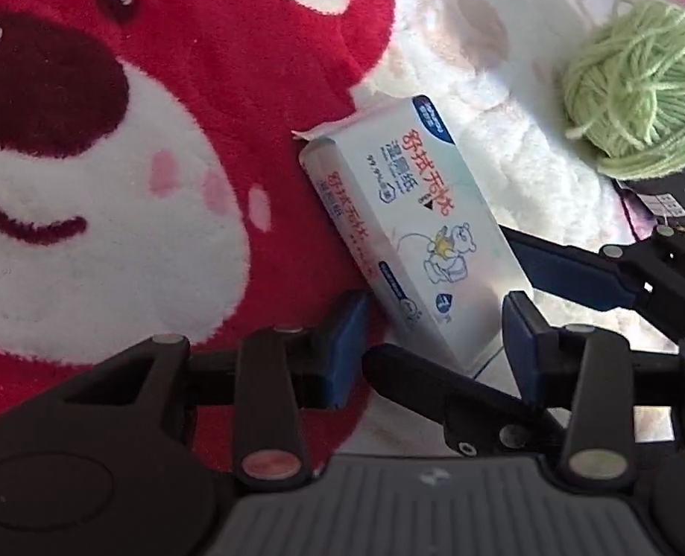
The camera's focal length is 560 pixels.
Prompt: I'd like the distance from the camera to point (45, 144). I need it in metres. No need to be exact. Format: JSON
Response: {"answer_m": 0.12}

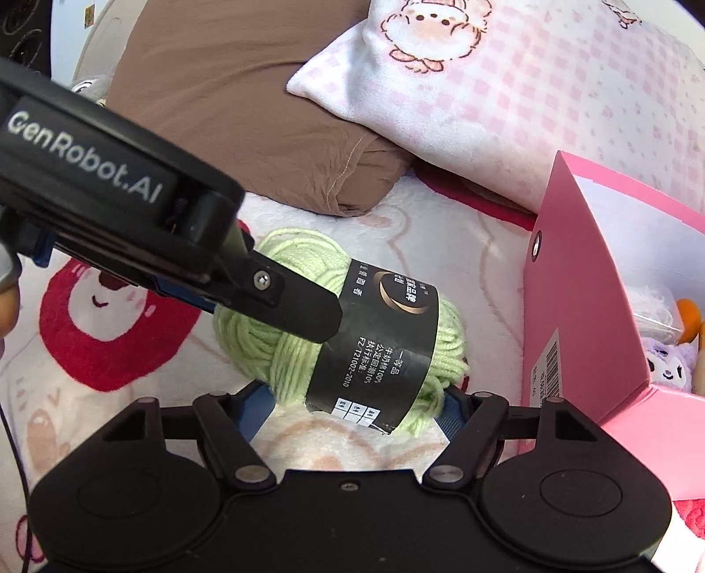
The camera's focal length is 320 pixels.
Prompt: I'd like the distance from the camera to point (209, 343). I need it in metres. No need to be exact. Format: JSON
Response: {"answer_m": 0.21}

